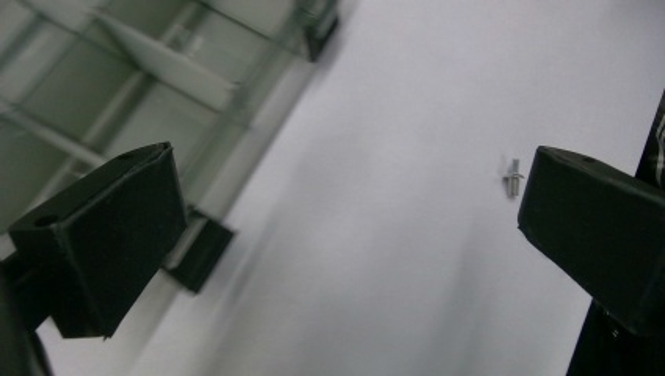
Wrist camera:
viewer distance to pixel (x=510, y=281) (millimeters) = 165
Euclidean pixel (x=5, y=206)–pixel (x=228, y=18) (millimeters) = 132
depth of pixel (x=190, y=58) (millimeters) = 174
